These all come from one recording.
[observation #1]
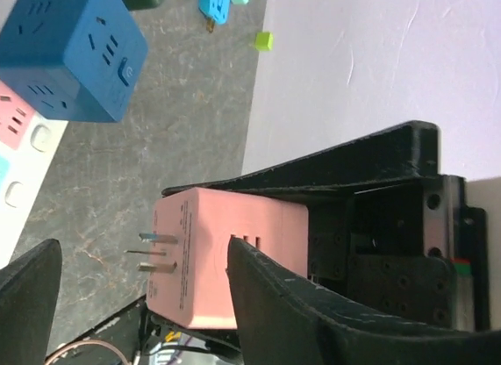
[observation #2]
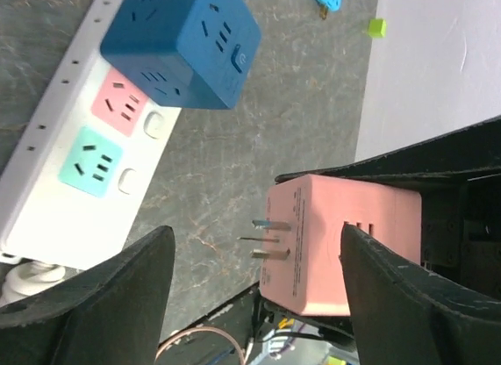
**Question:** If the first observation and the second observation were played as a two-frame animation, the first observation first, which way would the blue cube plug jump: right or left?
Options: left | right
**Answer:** right

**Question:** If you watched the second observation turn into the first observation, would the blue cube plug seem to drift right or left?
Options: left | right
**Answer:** left

